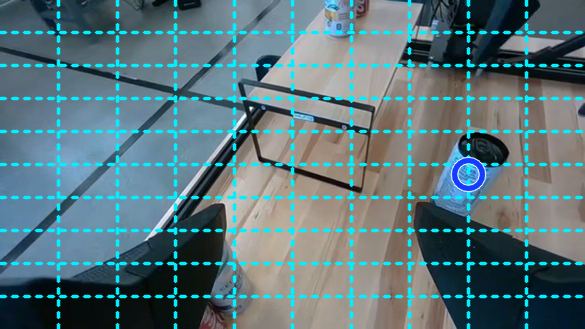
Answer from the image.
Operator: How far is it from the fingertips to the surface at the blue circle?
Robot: The fingertips are 304 mm from the surface at the blue circle.
